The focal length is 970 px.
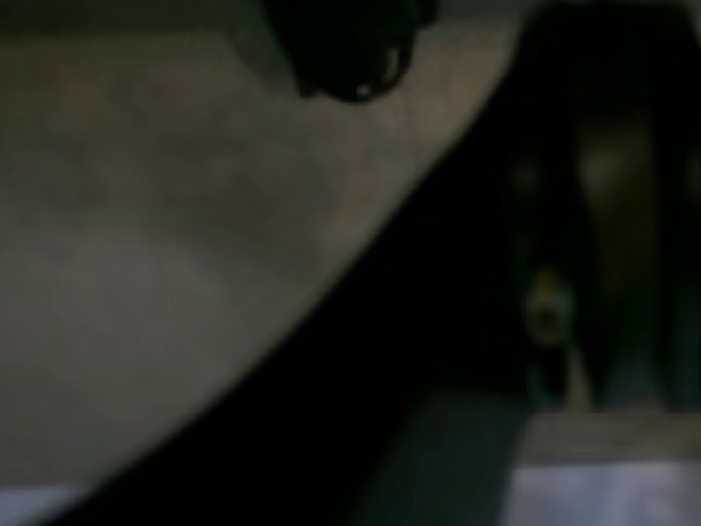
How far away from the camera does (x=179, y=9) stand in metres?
0.57

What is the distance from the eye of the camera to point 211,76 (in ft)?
1.97

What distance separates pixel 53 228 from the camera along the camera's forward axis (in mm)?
698

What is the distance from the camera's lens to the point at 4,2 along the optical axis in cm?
58.6

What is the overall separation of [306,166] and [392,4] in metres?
0.14

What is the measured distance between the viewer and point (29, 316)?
75.5 cm

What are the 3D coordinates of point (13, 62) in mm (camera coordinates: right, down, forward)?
(-181, -115, 611)

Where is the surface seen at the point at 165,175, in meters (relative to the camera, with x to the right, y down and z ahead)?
(-0.108, -0.056, 0.657)

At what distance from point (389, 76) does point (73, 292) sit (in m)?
0.28

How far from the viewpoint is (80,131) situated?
0.64 m

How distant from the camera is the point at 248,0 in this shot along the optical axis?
561 millimetres

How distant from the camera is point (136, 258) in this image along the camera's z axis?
27.85 inches

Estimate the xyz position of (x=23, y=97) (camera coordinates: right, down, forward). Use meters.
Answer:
(-0.179, -0.098, 0.629)

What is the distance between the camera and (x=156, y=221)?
2.241 ft
